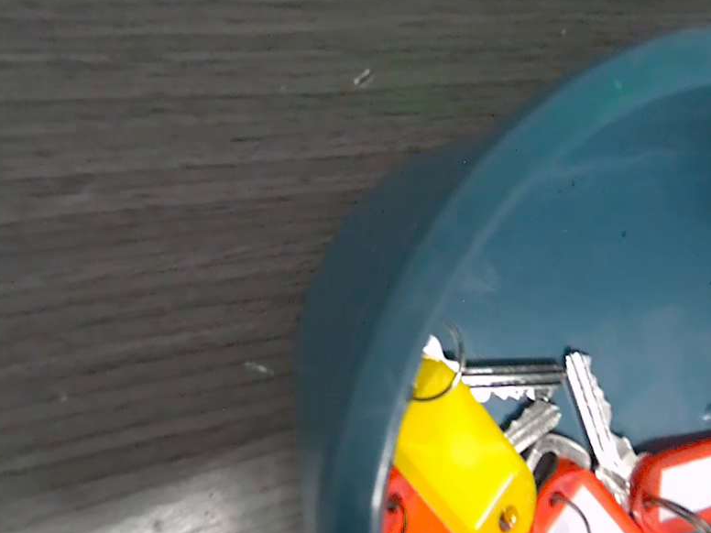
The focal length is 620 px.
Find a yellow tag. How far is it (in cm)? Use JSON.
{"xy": [461, 465], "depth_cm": 11.2}
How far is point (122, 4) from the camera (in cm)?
10.1
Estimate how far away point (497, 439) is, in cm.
11.6
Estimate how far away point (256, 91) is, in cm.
11.1
